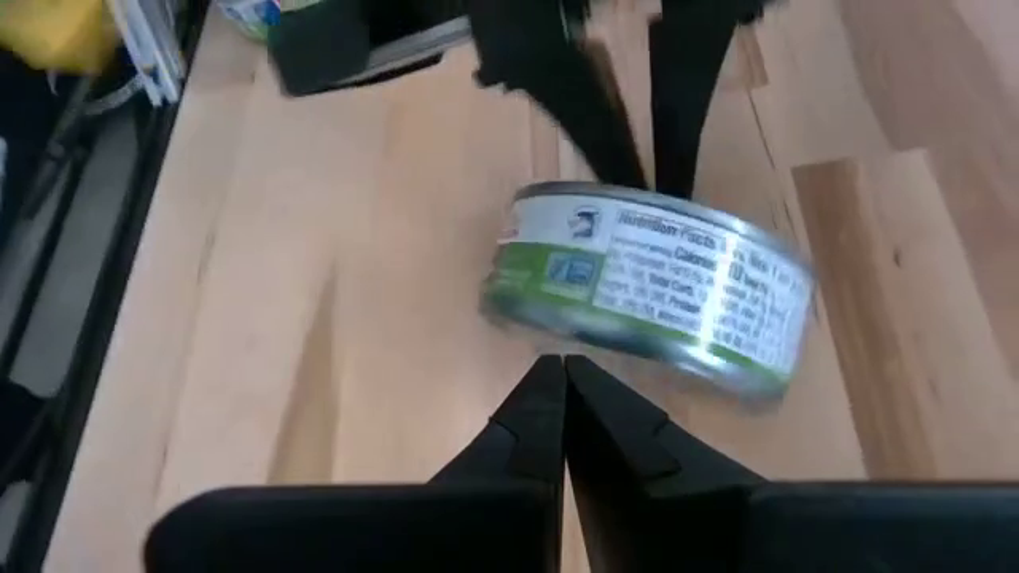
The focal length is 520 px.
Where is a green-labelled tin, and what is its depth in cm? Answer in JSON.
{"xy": [634, 271], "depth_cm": 10.5}
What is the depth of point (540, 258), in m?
0.11
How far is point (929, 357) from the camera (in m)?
0.16
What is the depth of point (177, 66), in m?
0.31
